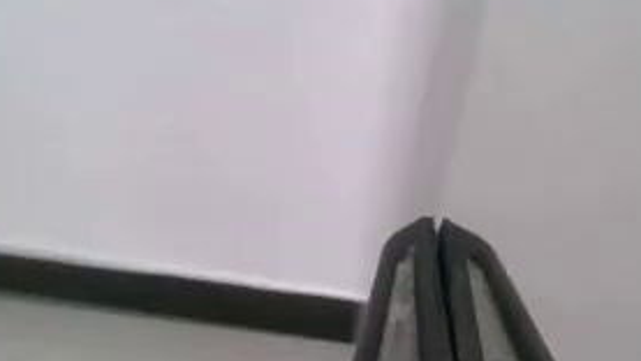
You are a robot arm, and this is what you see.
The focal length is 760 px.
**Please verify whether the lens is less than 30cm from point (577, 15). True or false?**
false

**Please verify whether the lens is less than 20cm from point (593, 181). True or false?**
false

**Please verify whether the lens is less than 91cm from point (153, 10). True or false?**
true

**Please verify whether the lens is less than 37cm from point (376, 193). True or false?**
false

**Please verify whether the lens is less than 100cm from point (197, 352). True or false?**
true

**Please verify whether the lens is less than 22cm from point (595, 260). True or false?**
false

